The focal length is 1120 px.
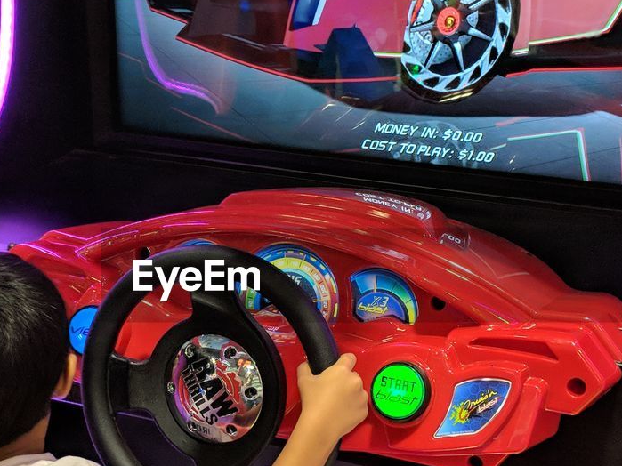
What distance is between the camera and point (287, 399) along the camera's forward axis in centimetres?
145

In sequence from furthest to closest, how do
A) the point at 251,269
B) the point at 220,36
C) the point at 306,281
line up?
the point at 220,36 → the point at 306,281 → the point at 251,269

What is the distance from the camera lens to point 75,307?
1.59m

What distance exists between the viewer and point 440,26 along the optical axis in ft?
5.64

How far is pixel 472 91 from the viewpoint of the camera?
5.66 ft

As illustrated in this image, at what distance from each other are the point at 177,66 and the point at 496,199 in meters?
0.60

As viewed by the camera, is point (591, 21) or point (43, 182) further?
point (43, 182)

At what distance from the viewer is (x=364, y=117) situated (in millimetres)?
1809

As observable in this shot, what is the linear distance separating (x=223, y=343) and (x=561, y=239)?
54cm

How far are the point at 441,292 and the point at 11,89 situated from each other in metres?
0.92

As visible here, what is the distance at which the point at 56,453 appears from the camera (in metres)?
1.97

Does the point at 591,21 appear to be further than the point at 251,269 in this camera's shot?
Yes

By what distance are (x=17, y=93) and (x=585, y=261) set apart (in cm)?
101

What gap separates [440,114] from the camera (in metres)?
1.75

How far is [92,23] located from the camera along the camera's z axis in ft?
6.56

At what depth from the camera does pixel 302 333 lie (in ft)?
4.17

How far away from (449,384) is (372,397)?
0.34 feet

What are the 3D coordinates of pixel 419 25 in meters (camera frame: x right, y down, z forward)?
(0.17, -0.32, 1.73)

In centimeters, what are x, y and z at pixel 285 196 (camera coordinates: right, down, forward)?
(-4, -5, 160)

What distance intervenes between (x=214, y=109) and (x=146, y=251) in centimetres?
40

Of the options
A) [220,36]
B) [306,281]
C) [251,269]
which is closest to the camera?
[251,269]

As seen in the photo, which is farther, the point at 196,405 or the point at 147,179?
the point at 147,179

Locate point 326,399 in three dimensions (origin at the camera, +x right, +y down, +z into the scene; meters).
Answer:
(0.02, 0.19, 1.25)
